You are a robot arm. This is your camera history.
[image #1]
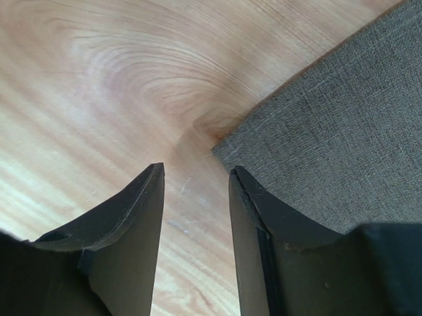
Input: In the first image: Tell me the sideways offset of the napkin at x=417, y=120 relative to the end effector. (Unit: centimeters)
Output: right 10.4
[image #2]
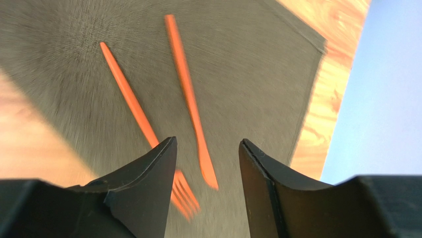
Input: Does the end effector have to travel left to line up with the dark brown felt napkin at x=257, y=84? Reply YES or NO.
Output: NO.
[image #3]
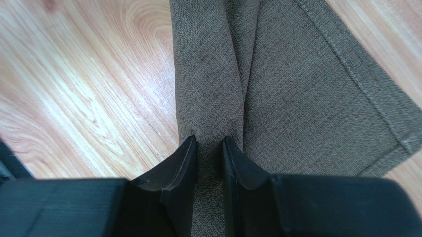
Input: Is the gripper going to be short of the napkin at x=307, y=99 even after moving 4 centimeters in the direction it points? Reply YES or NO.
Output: NO.
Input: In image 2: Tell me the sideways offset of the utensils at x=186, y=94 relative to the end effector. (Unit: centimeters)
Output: left 2.2
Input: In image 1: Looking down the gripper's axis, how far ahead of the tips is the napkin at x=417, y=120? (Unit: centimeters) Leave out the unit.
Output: 2.4
